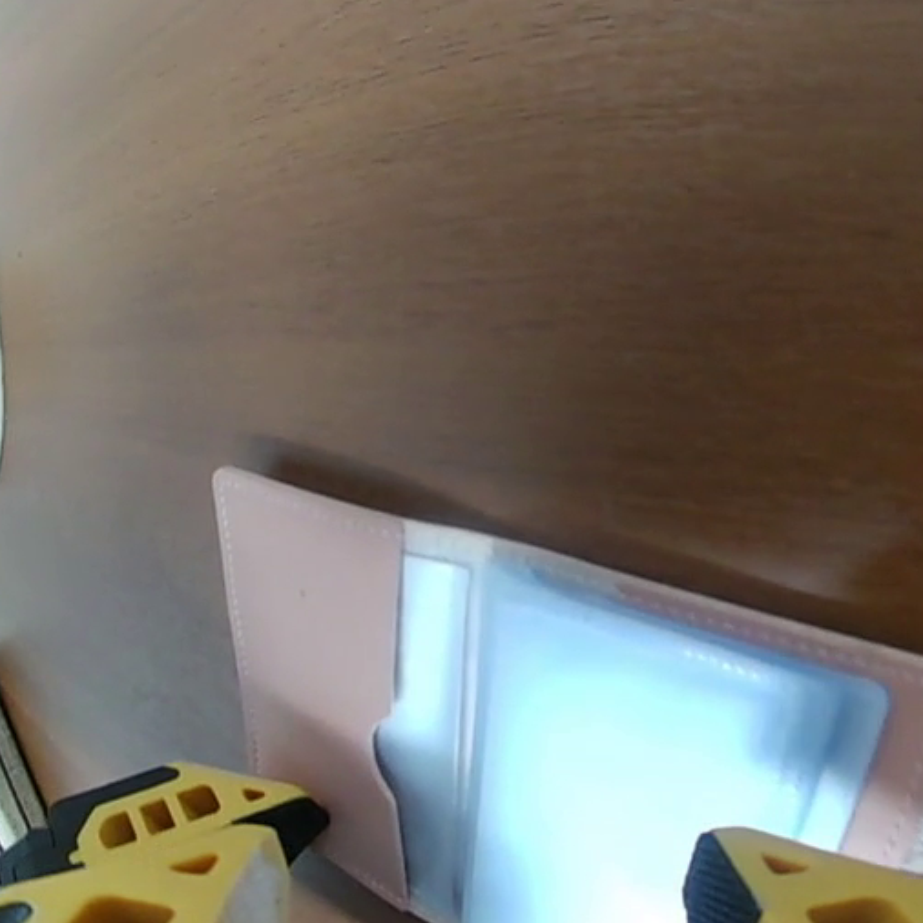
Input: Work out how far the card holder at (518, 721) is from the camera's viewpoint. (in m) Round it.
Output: The depth is 0.14m.
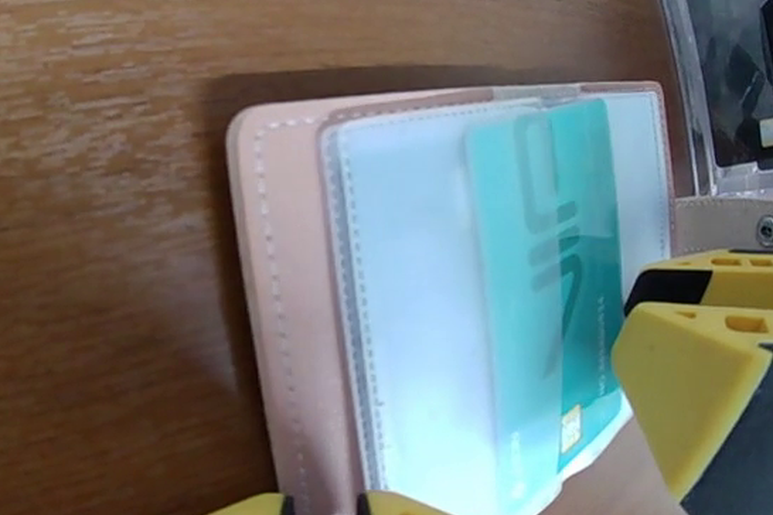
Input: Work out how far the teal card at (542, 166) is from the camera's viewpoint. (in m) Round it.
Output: The depth is 0.12m.
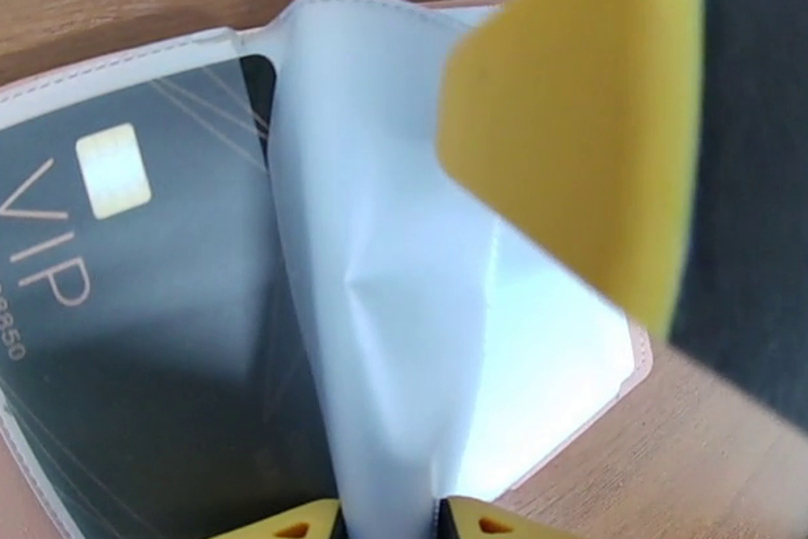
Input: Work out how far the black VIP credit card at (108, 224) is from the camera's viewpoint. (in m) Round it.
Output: The depth is 0.07m.
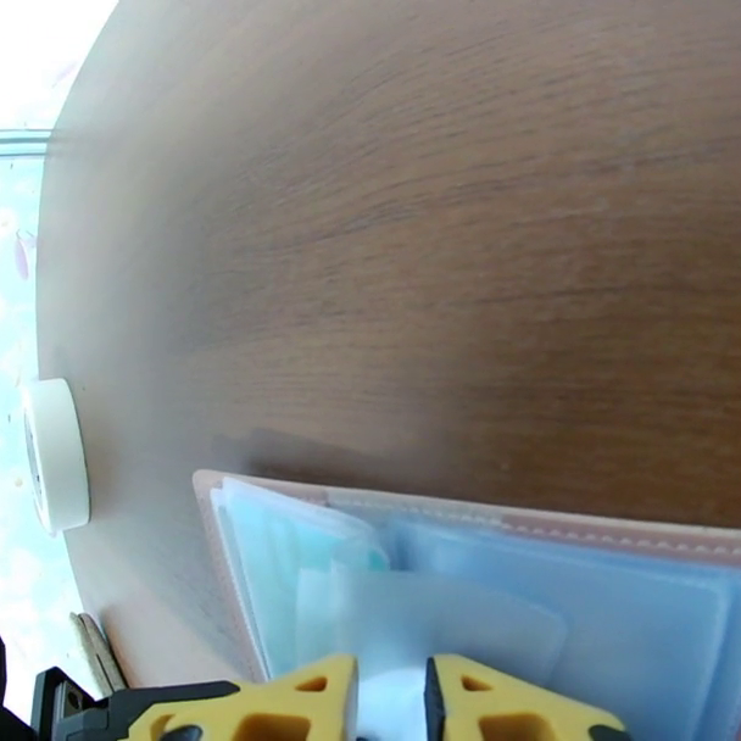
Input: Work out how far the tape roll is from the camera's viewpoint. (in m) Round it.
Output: The depth is 0.28m.
